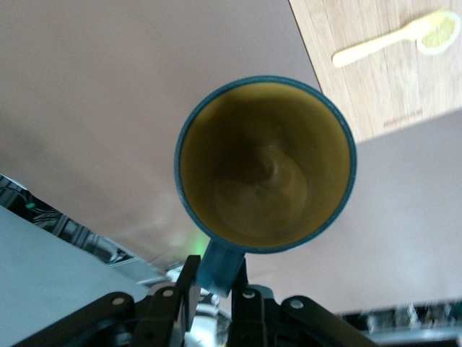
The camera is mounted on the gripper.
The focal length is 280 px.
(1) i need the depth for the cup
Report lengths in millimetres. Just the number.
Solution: 216
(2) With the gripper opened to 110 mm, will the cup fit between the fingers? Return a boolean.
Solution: true
